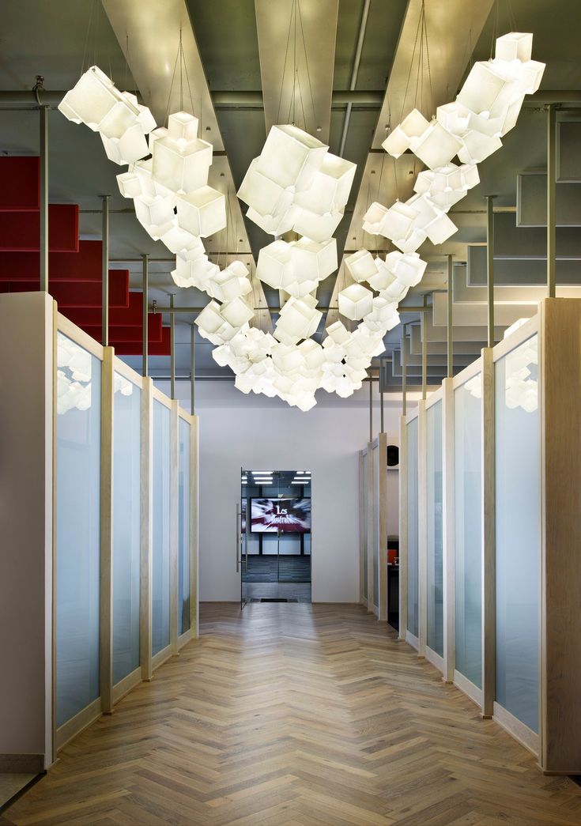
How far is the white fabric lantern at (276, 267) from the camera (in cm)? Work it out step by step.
Endpoints: (280, 239), (271, 287)
Physical size: about 20.9 cm
Apparent size = sqrt((280 - 271)^2 + (287 - 239)^2) = 49 px
Focal length: about 860 px
Distance from the camera = focal length * physical size / apparent size = 860 * 20.9 / 49 = 366.8 cm
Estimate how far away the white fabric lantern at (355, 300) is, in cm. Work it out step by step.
Endpoints: (355, 283), (355, 321)
Physical size: about 22.6 cm
Apparent size = 321 - 283 = 38 px
Distance from the camera = focal length * physical size / apparent size = 860 * 22.6 / 38 = 511.5 cm
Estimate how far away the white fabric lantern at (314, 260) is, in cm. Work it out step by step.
Endpoints: (291, 260), (337, 260)
Physical size: about 19.4 cm
Apparent size = 337 - 291 = 46 px
Distance from the camera = focal length * physical size / apparent size = 860 * 19.4 / 46 = 362.7 cm
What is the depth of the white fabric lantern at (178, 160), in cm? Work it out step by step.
Endpoints: (152, 161), (212, 161)
Physical size: about 21.8 cm
Apparent size = 212 - 152 = 60 px
Distance from the camera = focal length * physical size / apparent size = 860 * 21.8 / 60 = 312.5 cm
